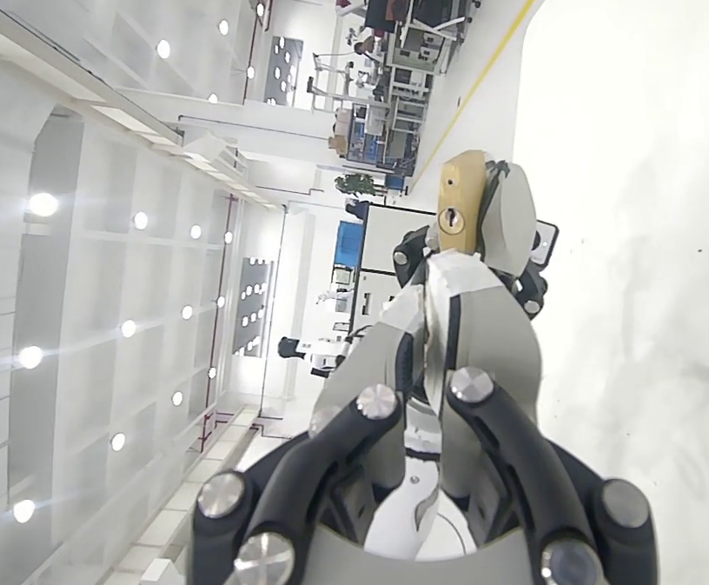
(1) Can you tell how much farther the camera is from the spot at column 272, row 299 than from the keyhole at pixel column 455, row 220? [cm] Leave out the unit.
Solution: 593
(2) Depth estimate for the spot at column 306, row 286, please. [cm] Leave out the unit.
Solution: 604
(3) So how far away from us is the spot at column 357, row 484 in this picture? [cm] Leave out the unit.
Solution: 8
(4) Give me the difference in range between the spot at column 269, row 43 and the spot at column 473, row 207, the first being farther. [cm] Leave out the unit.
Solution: 557
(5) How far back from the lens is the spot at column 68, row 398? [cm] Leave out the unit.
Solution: 397
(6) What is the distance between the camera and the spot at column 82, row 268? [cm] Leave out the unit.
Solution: 396
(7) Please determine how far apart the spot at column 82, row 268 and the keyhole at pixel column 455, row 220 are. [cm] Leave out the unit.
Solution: 453
